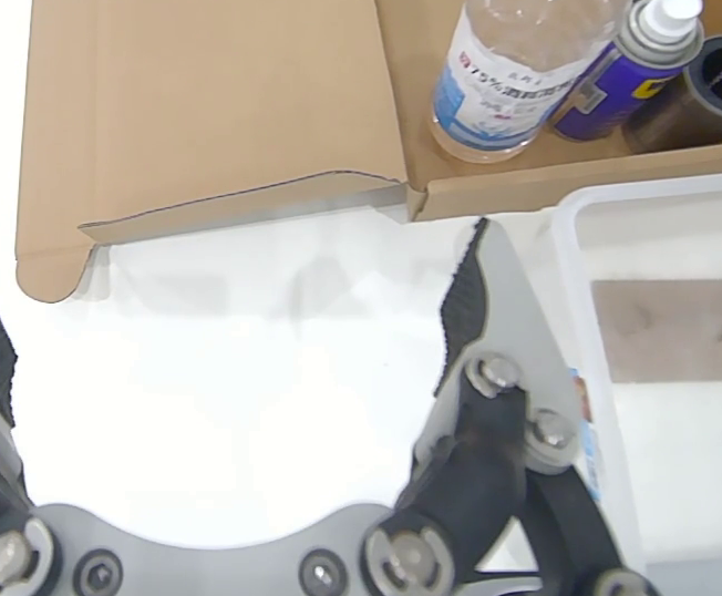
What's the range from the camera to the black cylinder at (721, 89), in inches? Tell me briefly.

The camera sees the black cylinder at (721, 89) at a depth of 12.5 inches.

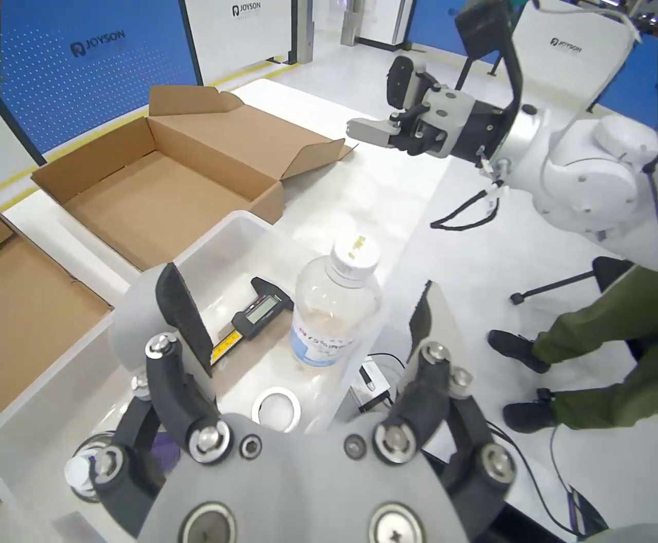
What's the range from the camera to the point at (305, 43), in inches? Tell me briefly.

The camera sees the point at (305, 43) at a depth of 118.6 inches.

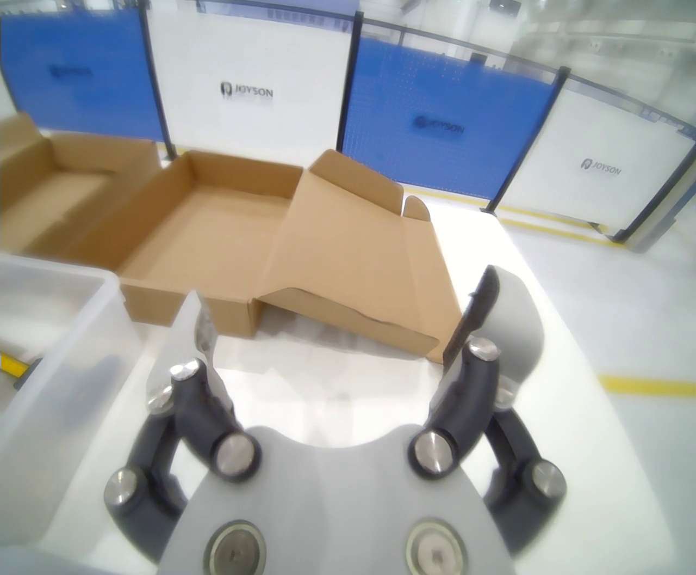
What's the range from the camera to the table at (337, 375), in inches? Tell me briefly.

The camera sees the table at (337, 375) at a depth of 11.0 inches.

